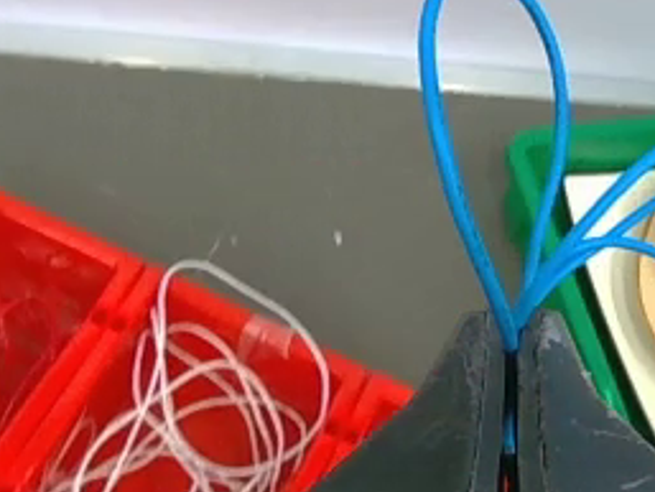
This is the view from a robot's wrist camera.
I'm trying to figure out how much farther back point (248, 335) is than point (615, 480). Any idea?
16.6 inches
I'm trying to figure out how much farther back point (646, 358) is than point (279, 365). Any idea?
3.2 inches
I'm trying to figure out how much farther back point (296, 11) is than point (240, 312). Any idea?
6.4 inches
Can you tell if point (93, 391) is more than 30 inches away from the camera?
No
